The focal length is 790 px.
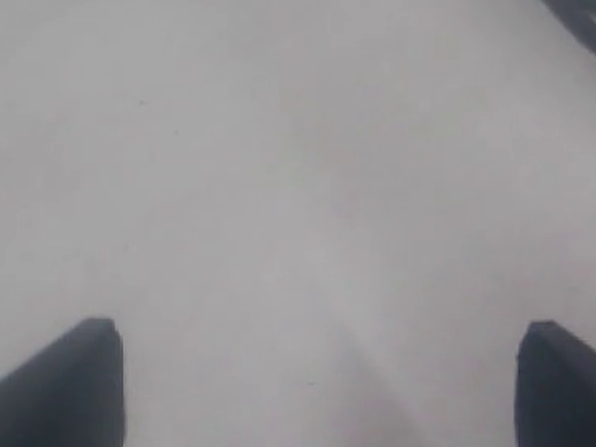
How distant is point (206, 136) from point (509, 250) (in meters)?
0.119

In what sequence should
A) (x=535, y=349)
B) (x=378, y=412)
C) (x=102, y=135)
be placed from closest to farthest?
(x=535, y=349) → (x=378, y=412) → (x=102, y=135)

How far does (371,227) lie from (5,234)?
140 millimetres

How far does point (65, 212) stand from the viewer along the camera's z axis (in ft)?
1.004

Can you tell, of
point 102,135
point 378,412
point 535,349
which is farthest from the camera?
point 102,135

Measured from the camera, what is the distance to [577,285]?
26.5 centimetres

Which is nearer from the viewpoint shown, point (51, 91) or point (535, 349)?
point (535, 349)

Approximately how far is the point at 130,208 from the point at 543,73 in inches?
6.27

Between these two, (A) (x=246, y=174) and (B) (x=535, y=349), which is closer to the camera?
(B) (x=535, y=349)

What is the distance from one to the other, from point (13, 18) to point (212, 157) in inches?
4.19

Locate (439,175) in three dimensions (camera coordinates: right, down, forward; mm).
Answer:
(50, -17, 281)

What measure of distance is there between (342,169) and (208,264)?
60 mm

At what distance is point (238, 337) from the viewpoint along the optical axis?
0.931ft

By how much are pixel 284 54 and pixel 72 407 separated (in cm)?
22.0

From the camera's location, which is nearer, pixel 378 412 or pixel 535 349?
pixel 535 349

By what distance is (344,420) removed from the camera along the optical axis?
27.1cm

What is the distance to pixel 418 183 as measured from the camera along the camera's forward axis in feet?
0.924

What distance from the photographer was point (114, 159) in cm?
30.6

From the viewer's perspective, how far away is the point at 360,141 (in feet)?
0.947

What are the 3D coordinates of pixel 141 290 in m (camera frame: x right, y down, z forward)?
(-0.057, 0.024, 0.294)

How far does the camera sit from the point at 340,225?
284 millimetres

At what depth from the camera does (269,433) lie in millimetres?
275

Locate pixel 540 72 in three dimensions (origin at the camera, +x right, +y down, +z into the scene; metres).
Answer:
(0.087, -0.054, 0.281)
